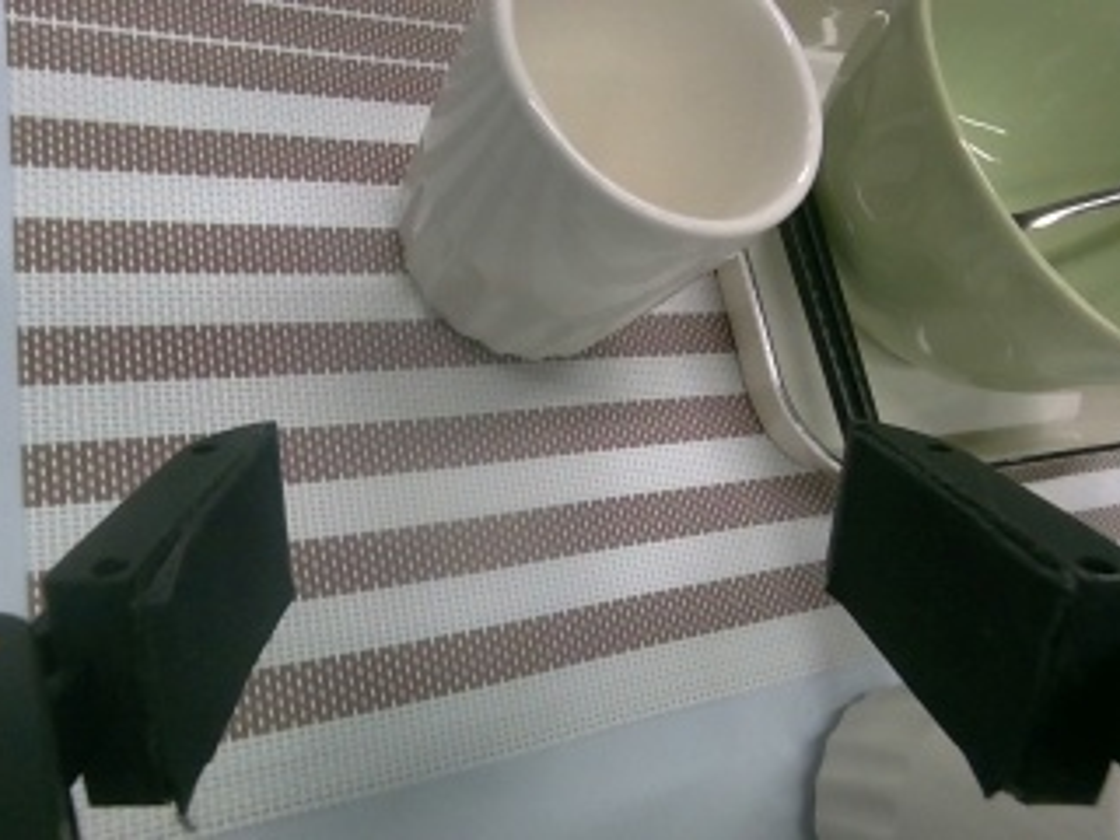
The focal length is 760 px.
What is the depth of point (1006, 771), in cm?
7.2
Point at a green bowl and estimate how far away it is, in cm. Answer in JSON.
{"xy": [1013, 103], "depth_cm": 22.1}
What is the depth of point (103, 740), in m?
0.066
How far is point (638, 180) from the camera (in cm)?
16.7
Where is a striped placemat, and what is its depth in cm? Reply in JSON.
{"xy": [561, 519], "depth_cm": 17.0}
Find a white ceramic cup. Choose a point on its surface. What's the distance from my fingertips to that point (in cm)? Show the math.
Where the fingertips would meet: at (552, 470), depth ≈ 11.4 cm
White ceramic cup: at (617, 152), depth ≈ 16.8 cm
Ahead = object depth - fingertip depth = 16.8 - 11.4 = 5.4 cm
Right of the fingertips ≈ 1.9 cm
Down from the fingertips ≈ -6.7 cm
Distance = sqrt(ahead^2 + right^2 + down^2) = sqrt(5.4^2 + 1.9^2 + (-6.7)^2) = 8.8 cm
